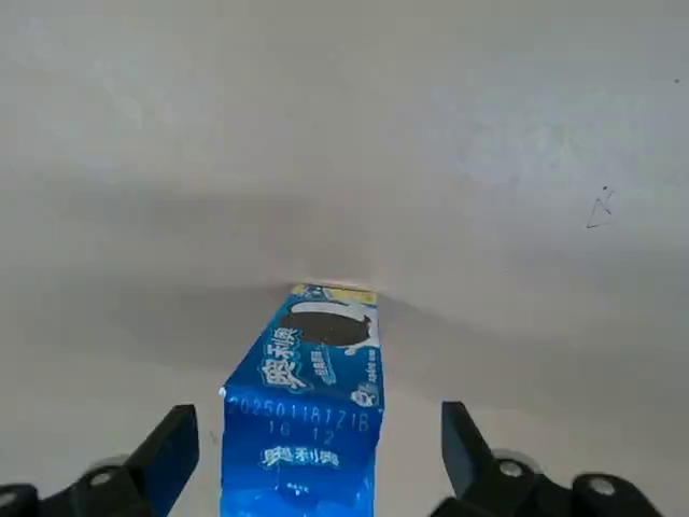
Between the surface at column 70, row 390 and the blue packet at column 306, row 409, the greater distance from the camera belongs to the surface at column 70, row 390.
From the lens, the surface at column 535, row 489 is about 9.1 centimeters away.
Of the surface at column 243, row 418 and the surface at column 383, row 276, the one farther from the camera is the surface at column 383, row 276.
